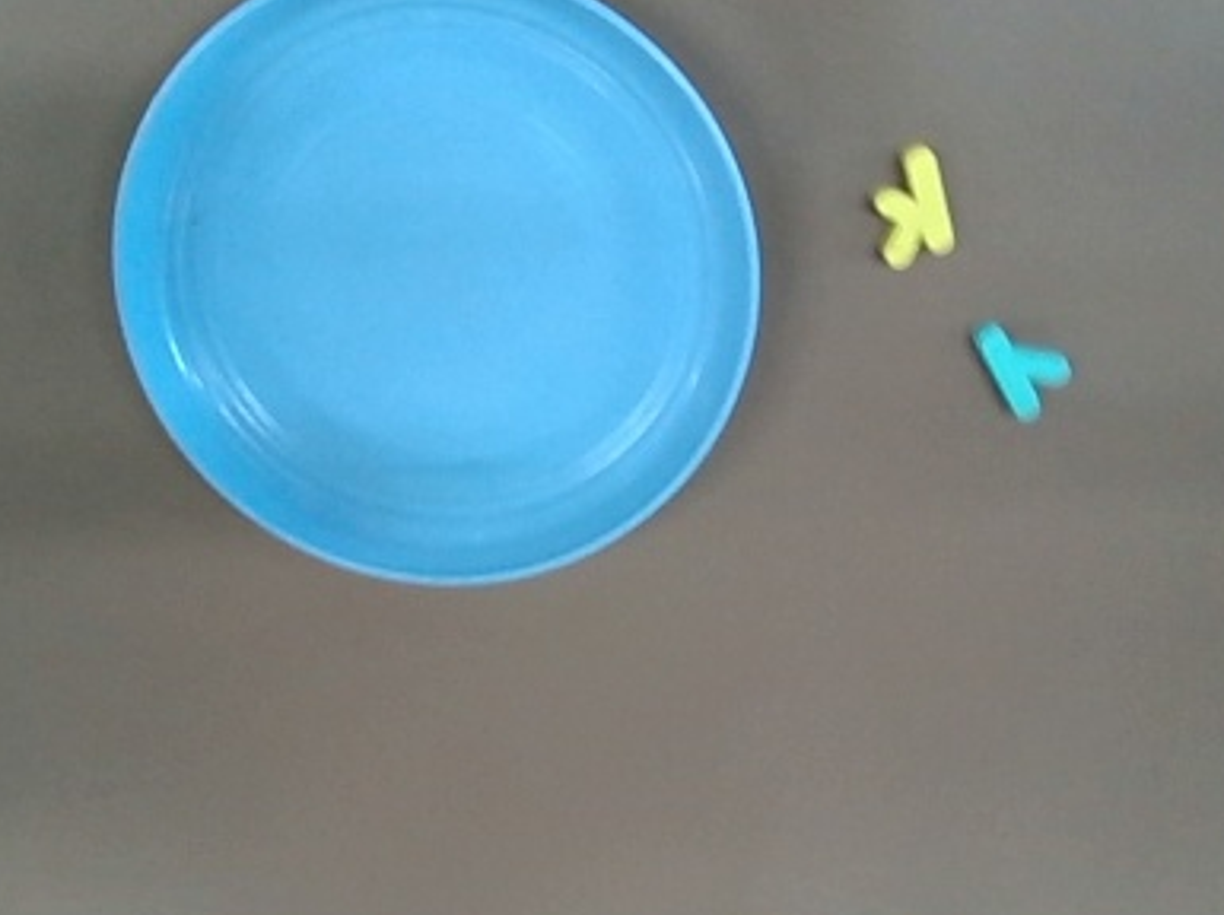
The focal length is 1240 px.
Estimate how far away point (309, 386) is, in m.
0.411
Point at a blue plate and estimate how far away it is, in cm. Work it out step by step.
Pixel: (437, 265)
Opposite edges: (112, 266), (761, 266)
Size in the image = 761 − 112 = 649 px
True size ≈ 19.7 cm
Distance = focal length × true size / size in the image = 1240 × 19.7 / 649 = 37.6 cm
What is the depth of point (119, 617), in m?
0.454
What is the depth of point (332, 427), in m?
0.416
